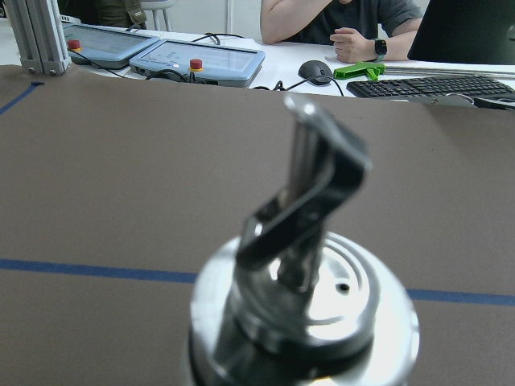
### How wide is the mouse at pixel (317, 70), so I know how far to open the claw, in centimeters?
I'd say 9.1 cm.

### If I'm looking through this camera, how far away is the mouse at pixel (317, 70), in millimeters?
Roughly 949 mm.

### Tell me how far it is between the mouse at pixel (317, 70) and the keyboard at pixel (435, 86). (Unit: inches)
Around 11.8 in.

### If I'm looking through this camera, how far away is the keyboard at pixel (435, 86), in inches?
That's 36.8 in.

